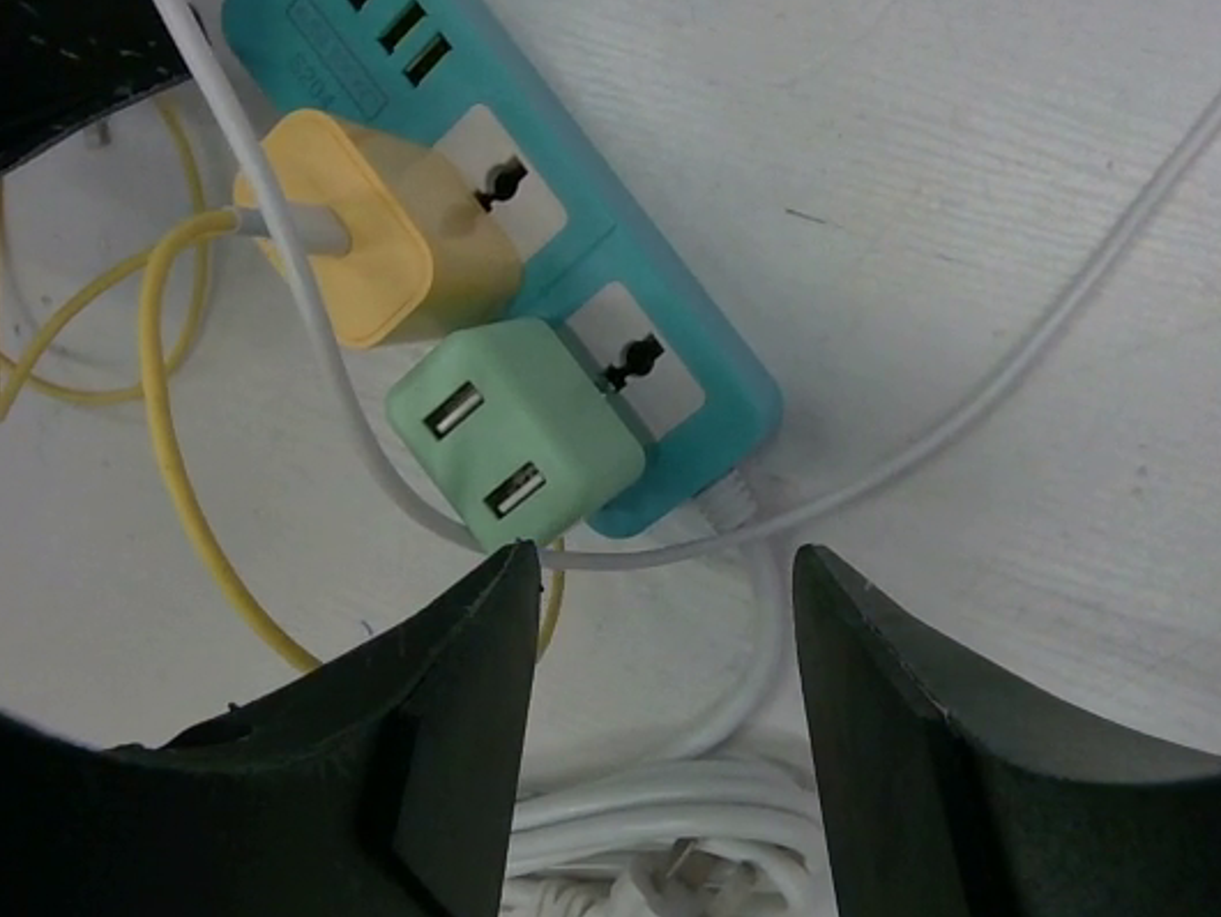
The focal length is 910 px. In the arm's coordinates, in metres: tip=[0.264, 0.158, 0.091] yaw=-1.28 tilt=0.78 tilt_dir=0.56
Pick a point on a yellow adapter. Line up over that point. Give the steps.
Yellow adapter: at (355, 238)
Going straight down, the gripper lands at: (747, 492)
Offset right in the picture ~ -0.060 m
Offset up in the picture ~ 0.055 m
Picture right, in the arm's axes = (cos(yaw), sin(yaw)) = (cos(-1.28), sin(-1.28)) = (0.287, -0.958)
Picture up, in the arm's axes = (-sin(yaw), cos(yaw)) = (0.958, 0.287)
Move = offset right * picture right + offset up * picture up = -0.060 * (0.287, -0.958) + 0.055 * (0.958, 0.287) = (0.035, 0.073) m
Target = tip + move = (0.264, 0.158) + (0.035, 0.073) = (0.299, 0.231) m
Distance to move = sqrt(0.035**2 + 0.073**2) = 0.081 m
Already lined up (within 0.02 m)? 0.081 >= 0.02, so no
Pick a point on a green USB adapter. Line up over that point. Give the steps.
Green USB adapter: at (505, 443)
Going straight down, the gripper lands at: (747, 492)
Offset right in the picture ~ -0.030 m
Offset up in the picture ~ 0.019 m
Picture right, in the arm's axes = (cos(yaw), sin(yaw)) = (cos(-1.28), sin(-1.28)) = (0.287, -0.958)
Picture up, in the arm's axes = (-sin(yaw), cos(yaw)) = (0.958, 0.287)
Move = offset right * picture right + offset up * picture up = -0.030 * (0.287, -0.958) + 0.019 * (0.958, 0.287) = (0.010, 0.034) m
Target = tip + move = (0.264, 0.158) + (0.010, 0.034) = (0.274, 0.192) m
Distance to move = sqrt(0.010**2 + 0.034**2) = 0.035 m
Already lined up (within 0.02 m)? 0.035 >= 0.02, so no
